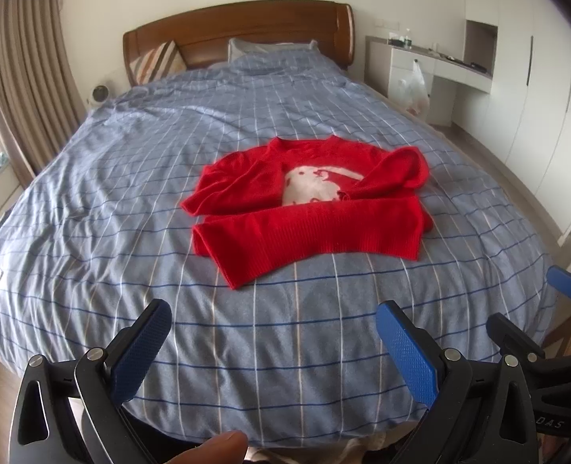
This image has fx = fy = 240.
camera range to the point at (359, 346):
25.0 centimeters.
the point at (157, 95) to the point at (346, 344) dist:
135.1 centimeters.
distance from camera to the point at (346, 344):
25.0 centimeters.
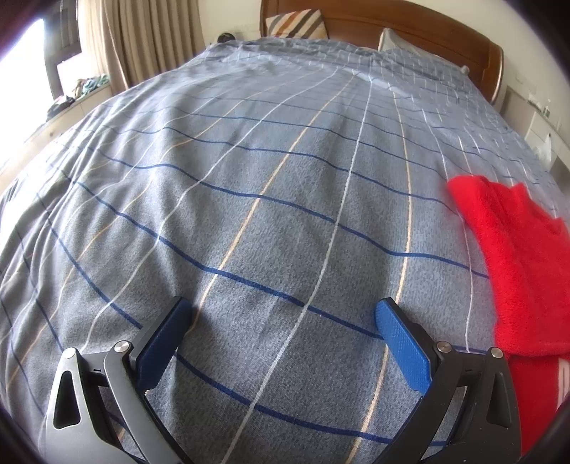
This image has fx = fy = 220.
camera range to the point at (364, 366):
7.2 centimeters.
the point at (181, 190) to the point at (214, 293) dist:
8.1 centimeters.
distance from camera to the point at (181, 190):
13.6 centimeters.
